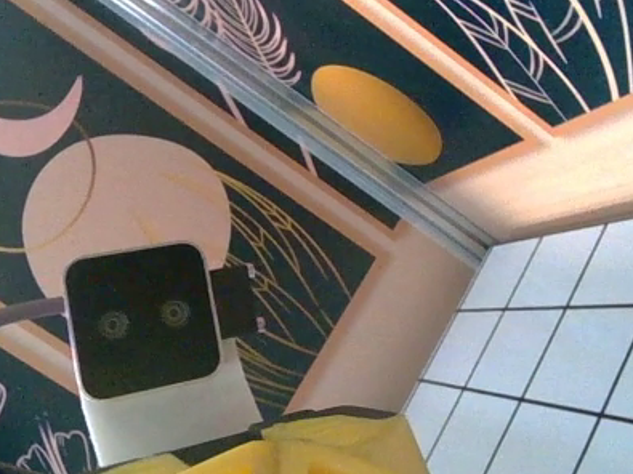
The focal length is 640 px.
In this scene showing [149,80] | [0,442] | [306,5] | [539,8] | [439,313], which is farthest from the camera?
[439,313]

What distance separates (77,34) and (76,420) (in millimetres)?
473

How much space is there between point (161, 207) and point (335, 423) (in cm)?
66.6

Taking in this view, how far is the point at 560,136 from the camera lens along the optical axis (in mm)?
614

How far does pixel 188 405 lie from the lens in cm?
17.8

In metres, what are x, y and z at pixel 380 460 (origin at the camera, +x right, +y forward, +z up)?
(0.011, 0.115, -0.040)

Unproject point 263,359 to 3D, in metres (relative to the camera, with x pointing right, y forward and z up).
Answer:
(-0.067, 0.794, -0.154)

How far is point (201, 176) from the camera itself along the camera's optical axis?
801mm

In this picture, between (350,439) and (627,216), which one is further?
(627,216)

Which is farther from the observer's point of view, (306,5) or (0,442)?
(0,442)

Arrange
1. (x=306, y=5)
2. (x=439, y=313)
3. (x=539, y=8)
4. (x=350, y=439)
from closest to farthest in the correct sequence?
1. (x=350, y=439)
2. (x=539, y=8)
3. (x=306, y=5)
4. (x=439, y=313)

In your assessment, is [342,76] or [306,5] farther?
[342,76]

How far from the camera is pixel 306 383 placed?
0.805 metres

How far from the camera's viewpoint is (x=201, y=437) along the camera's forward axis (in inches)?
6.99

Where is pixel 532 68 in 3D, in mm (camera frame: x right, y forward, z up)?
(183, 554, 144)

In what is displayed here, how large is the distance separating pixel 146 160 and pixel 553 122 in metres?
0.468

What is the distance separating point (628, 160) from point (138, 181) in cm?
53.6

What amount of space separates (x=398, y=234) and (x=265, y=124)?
0.232 metres

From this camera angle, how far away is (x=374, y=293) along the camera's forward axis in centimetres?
84.8

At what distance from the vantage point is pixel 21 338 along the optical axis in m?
0.711

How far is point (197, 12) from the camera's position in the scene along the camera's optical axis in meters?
0.768

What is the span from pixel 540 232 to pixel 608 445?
32.6 cm

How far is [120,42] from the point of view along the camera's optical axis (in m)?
0.788
